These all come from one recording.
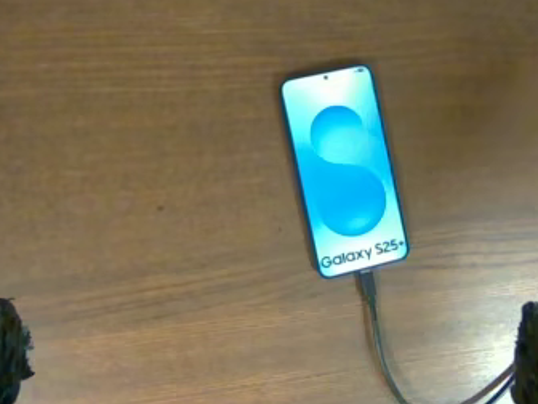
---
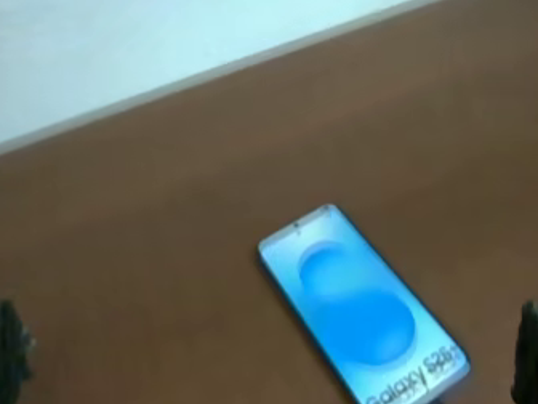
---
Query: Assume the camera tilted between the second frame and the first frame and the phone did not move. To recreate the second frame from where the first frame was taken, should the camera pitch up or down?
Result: up
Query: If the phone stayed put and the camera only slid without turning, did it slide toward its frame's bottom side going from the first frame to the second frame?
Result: no
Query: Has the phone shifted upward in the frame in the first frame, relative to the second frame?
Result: yes
